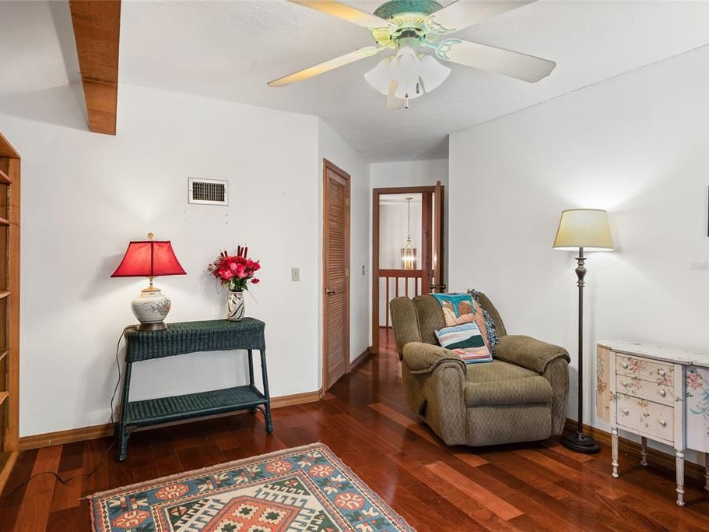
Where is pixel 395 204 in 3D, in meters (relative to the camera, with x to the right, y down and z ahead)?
(0.70, -1.06, 7.62)

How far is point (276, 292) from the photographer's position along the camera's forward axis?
11.4 ft

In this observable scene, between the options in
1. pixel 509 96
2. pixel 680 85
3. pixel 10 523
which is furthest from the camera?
pixel 509 96

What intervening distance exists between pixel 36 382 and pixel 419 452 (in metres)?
2.45

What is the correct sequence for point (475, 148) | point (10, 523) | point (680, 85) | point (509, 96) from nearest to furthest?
1. point (10, 523)
2. point (680, 85)
3. point (509, 96)
4. point (475, 148)

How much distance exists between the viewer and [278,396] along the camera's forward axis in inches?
138

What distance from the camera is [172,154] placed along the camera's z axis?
3.07 metres

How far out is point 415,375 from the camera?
307 cm

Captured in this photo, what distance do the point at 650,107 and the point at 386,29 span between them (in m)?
1.95

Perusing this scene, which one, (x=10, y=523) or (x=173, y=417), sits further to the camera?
(x=173, y=417)

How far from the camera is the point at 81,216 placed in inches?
110

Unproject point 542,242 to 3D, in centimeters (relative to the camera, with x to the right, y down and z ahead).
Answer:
(141, -18, 339)

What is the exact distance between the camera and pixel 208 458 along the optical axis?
8.62 ft

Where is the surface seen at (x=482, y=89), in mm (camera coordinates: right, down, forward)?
(869, -1208, 3060)

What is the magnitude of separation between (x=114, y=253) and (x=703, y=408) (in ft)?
11.3

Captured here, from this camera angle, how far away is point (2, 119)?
2614 mm

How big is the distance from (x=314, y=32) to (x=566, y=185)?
6.82 ft

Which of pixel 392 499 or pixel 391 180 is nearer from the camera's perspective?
pixel 392 499

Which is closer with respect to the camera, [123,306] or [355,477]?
[355,477]

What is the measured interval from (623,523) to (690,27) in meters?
2.42

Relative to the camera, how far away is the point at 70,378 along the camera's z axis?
110 inches

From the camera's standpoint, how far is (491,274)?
3.80m

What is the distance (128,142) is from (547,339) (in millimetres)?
3309
